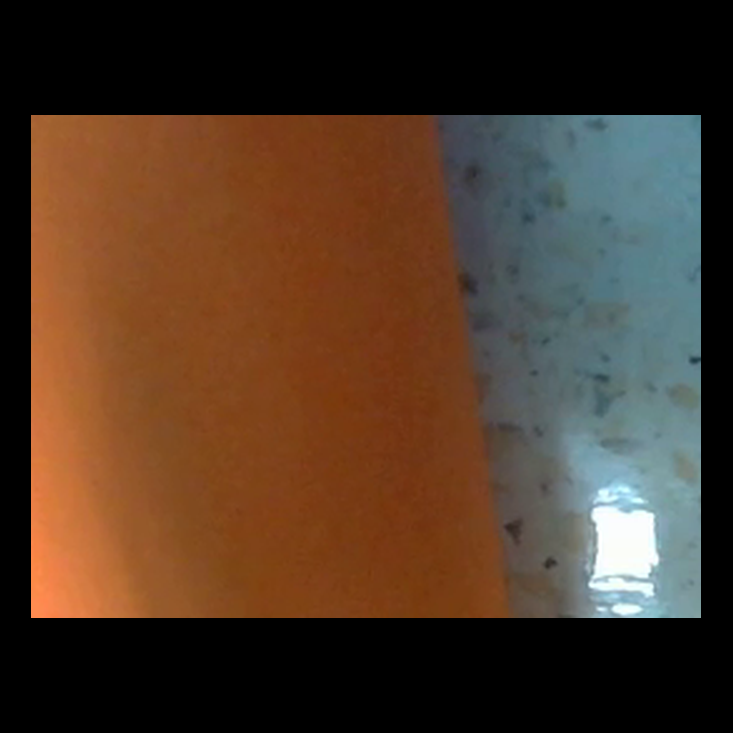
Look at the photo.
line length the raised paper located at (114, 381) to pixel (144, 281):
1.0 centimetres.
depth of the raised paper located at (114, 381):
8.2 centimetres.
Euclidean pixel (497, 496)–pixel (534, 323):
1.5 centimetres.
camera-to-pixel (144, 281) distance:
7.6 centimetres.
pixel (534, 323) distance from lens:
7.1 centimetres.
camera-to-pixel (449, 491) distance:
7.5 centimetres.
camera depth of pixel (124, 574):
9.1 centimetres.
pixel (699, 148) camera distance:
6.2 centimetres.
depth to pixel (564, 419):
7.3 centimetres.
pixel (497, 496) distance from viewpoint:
7.8 centimetres.
